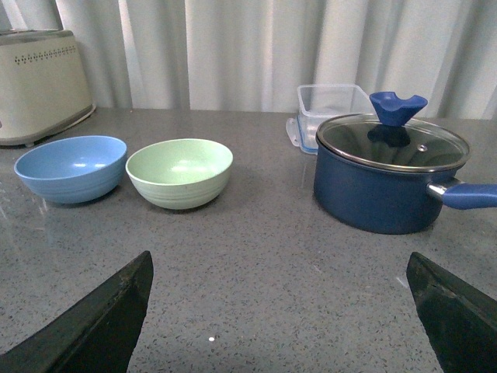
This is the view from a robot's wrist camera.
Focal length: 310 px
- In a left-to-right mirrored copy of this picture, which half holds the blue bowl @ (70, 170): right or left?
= right
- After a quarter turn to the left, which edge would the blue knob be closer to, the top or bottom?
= top
